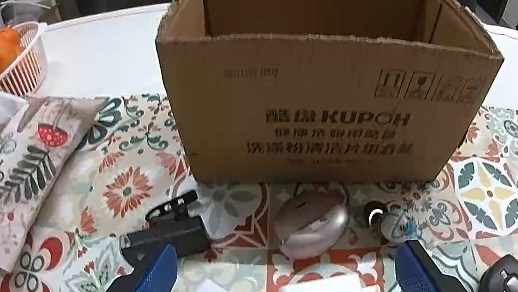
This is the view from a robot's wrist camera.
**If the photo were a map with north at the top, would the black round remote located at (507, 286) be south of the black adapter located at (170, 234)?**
yes

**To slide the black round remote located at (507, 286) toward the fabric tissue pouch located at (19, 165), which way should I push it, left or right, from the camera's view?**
left

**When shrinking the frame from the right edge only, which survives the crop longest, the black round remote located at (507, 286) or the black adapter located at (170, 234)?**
the black adapter

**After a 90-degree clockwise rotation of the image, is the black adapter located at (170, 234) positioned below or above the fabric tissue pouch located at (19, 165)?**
below

